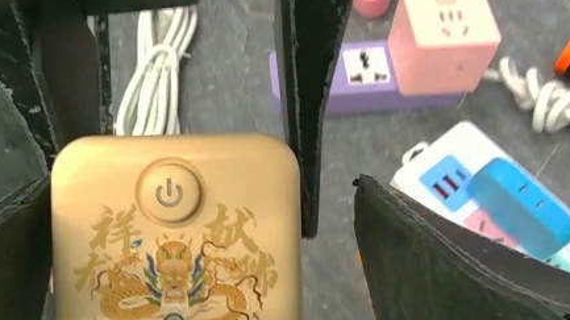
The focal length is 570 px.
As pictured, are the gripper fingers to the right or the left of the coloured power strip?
left
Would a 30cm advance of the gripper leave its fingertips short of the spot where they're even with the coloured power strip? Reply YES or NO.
NO
